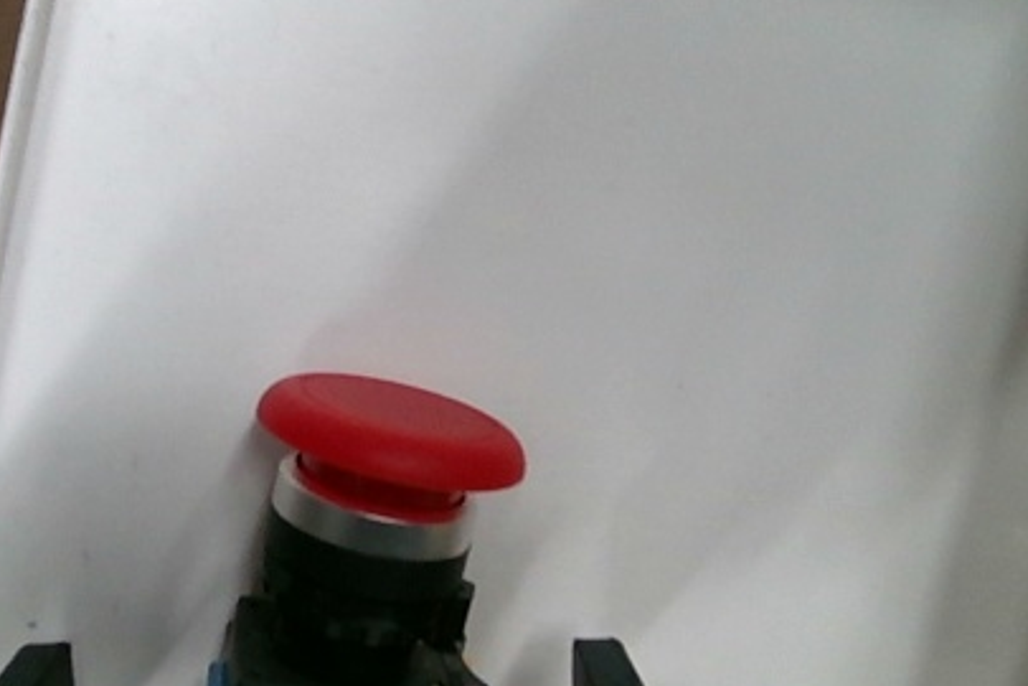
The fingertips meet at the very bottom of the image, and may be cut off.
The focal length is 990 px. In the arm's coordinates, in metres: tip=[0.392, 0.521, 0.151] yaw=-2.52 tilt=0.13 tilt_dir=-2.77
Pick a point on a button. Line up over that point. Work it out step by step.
Button: at (361, 575)
Where the gripper would land: (321, 669)
Offset right in the image ≈ 0.004 m
Offset up in the image ≈ 0.029 m
Image right, in the arm's axes = (cos(yaw), sin(yaw)) = (cos(-2.52), sin(-2.52)) = (-0.813, -0.582)
Image up, in the arm's axes = (-sin(yaw), cos(yaw)) = (0.582, -0.813)
Move = offset right * image right + offset up * image up = 0.004 * (-0.813, -0.582) + 0.029 * (0.582, -0.813) = (0.014, -0.026) m
Target = tip + move = (0.392, 0.521) + (0.014, -0.026) = (0.406, 0.495) m
Distance to move = sqrt(0.014^2 + (-0.026)^2) = 0.030 m
Lined up before the move (within 0.02 m)? 0.030 >= 0.02, so no
